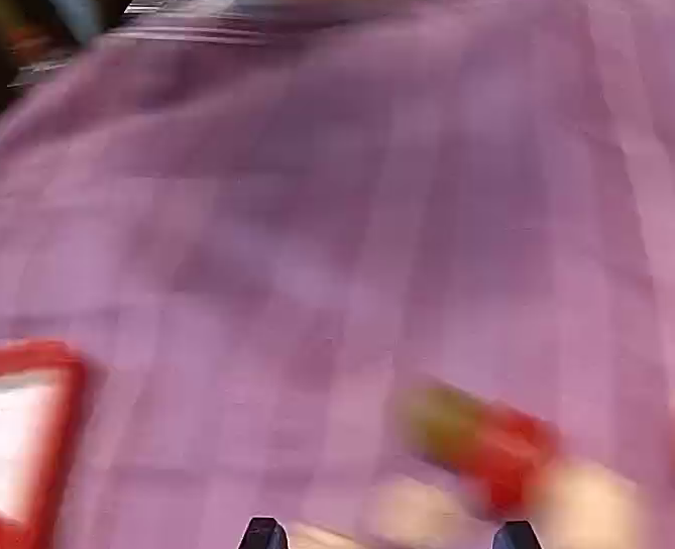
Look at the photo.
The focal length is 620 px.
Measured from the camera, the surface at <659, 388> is 0.191 m away.
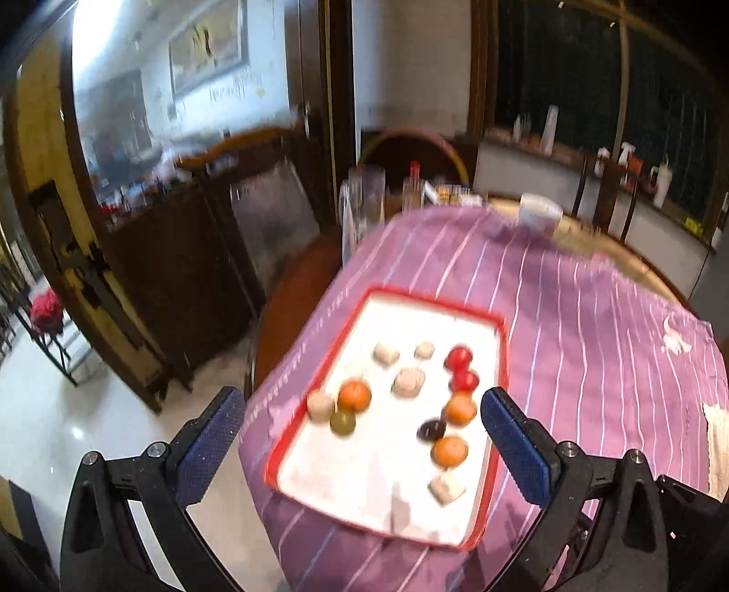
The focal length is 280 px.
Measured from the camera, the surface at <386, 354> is 0.327 m away.
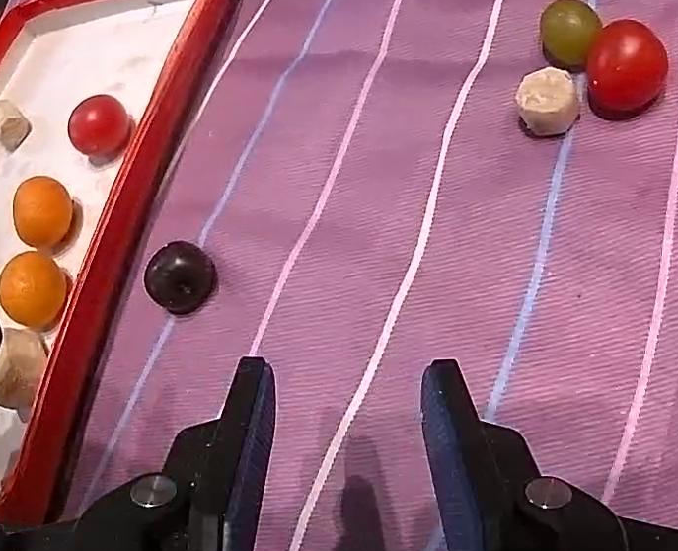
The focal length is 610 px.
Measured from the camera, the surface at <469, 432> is 0.095 m away.
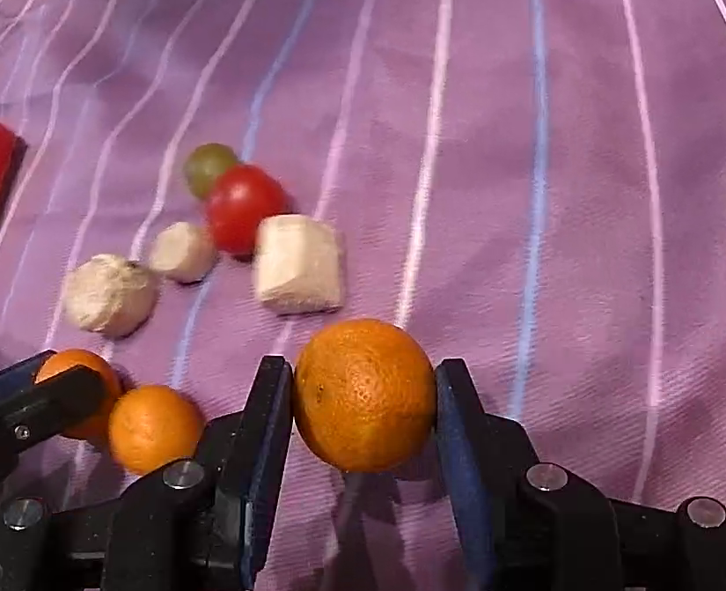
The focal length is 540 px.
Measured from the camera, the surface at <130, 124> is 0.264 m away.
